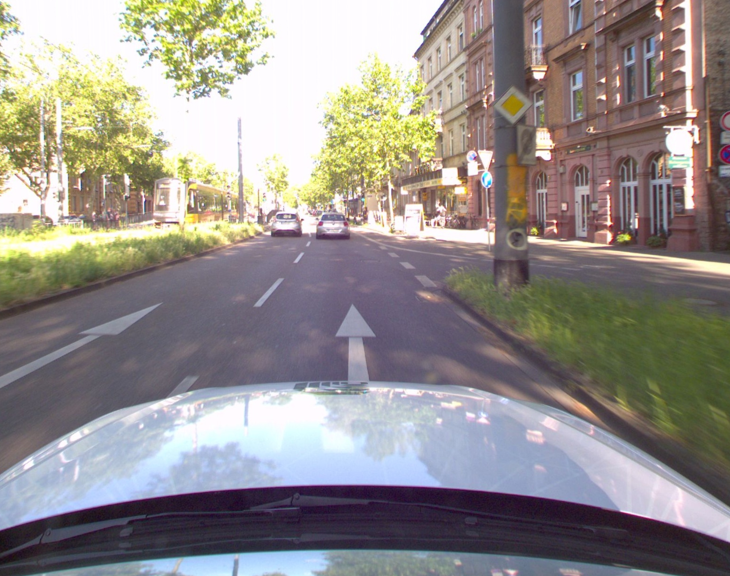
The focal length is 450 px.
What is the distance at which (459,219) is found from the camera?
34.1 metres

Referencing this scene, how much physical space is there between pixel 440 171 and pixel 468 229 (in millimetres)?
4627

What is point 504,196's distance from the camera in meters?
27.7

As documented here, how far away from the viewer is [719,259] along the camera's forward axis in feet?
43.4

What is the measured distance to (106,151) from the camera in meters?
49.7

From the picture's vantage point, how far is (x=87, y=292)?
311 inches

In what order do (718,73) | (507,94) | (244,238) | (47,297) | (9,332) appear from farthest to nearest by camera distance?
(244,238)
(718,73)
(47,297)
(507,94)
(9,332)

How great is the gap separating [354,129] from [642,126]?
22.7 metres

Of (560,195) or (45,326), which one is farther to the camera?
(560,195)

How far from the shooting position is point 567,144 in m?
20.4

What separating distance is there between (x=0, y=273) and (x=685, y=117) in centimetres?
1823

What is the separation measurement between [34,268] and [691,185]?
17781mm

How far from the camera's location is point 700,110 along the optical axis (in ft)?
46.4

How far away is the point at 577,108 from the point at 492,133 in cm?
739

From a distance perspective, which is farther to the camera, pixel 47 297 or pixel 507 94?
pixel 47 297

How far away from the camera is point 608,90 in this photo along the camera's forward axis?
57.8 feet

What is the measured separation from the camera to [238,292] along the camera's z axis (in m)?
8.37

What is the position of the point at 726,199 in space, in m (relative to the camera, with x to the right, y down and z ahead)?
(10.81, -2.73, 14.51)

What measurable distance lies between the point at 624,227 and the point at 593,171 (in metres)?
2.73

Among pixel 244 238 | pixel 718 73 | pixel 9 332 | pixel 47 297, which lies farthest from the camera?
pixel 244 238

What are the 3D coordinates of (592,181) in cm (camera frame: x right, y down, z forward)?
(944, -447, 1949)

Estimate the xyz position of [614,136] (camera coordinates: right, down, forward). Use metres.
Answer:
(9.50, -5.79, 17.70)

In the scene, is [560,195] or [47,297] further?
[560,195]
